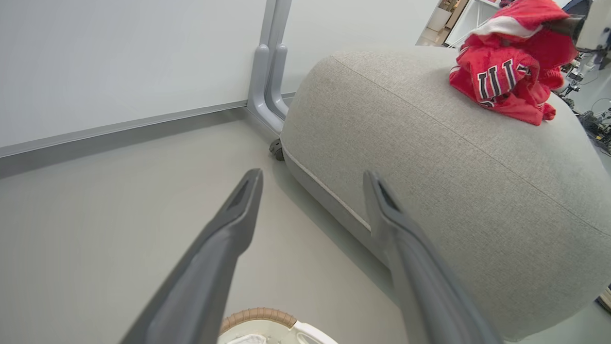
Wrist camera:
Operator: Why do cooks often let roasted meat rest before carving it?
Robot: Resting helps the meat hold on to its juices, so less runs out when it is cut.
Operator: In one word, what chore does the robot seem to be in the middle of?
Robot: Tidying
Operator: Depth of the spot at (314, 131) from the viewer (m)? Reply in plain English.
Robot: Looks like 0.488 metres.
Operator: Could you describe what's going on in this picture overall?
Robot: A gripper with two dark grey fingers is held over a smooth grey floor beside a large rounded piece of upholstered furniture. A crumpled red cloth item rests on top of the furniture, and a pale panel on a metal frame stands behind it. The rim of a round, light-coloured container peeks in at the bottom edge.
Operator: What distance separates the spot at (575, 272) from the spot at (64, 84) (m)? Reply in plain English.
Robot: roughly 0.829 metres
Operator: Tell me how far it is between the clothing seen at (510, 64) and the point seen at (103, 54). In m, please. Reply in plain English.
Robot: Somewhere around 0.657 metres.
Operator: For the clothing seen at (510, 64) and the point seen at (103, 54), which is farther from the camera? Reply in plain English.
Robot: The point seen at (103, 54) lies farther out.
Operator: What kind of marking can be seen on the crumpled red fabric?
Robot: White lettering with dark outlines
